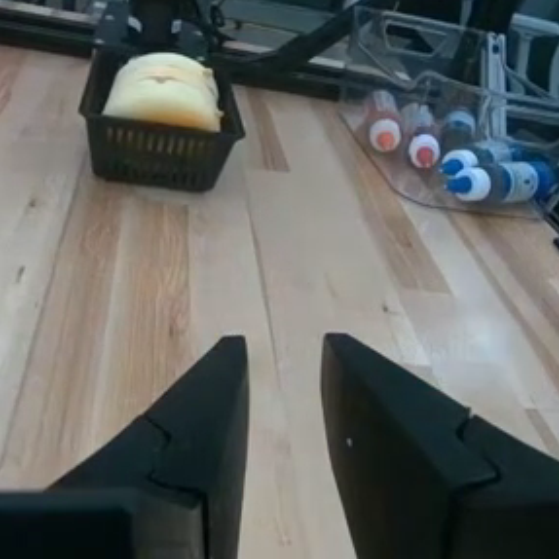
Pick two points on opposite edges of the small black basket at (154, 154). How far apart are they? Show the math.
True span ≈ 10.6 cm
Opposite edges: (81, 110), (236, 142)
Span in the image = √((236 - 81)² + (142 - 110)²) = 158 px
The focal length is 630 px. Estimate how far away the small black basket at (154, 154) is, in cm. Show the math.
Depth = focal length × true span / span in the image = 630 × 10.6 / 158 = 42.3 cm
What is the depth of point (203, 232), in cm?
42.5
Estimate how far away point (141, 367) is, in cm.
30.6
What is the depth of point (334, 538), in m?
0.25
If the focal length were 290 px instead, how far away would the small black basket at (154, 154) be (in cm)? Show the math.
Depth = focal length × true span / span in the image = 290 × 10.6 / 158 = 19.5 cm
